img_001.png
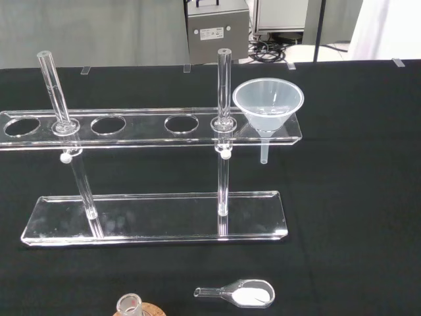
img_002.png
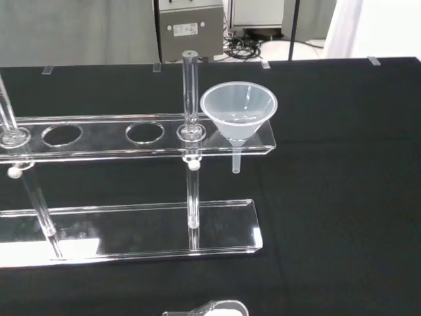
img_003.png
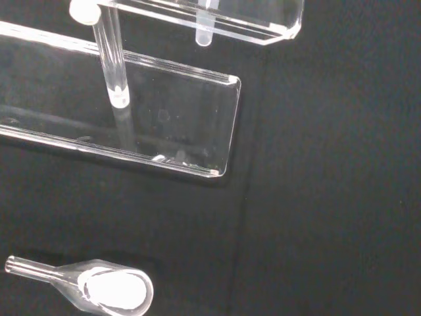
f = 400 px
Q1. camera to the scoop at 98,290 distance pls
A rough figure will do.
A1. About 28 centimetres.

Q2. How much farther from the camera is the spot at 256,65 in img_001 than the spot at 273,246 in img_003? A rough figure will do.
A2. 73 centimetres.

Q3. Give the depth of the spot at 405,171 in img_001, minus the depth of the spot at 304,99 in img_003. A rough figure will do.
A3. 37 centimetres.

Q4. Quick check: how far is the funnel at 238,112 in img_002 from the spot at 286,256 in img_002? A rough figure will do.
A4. About 22 centimetres.

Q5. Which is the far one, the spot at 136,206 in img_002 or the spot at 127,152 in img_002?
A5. The spot at 136,206 in img_002.

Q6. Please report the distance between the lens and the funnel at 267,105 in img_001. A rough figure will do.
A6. About 54 centimetres.

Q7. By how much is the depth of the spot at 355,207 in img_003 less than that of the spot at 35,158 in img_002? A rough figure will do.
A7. 11 centimetres.

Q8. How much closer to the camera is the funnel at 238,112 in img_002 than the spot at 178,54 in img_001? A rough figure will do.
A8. 131 centimetres.

